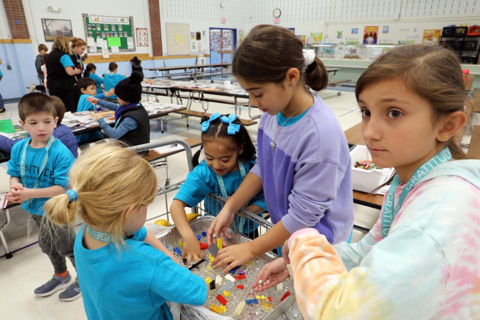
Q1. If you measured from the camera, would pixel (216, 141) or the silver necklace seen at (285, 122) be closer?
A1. silver necklace seen at (285, 122)

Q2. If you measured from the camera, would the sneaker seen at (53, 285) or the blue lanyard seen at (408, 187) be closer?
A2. blue lanyard

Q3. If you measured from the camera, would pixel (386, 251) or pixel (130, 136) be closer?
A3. pixel (386, 251)

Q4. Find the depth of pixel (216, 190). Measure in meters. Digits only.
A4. 1.203

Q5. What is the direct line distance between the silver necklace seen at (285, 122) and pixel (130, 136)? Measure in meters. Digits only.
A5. 1.523

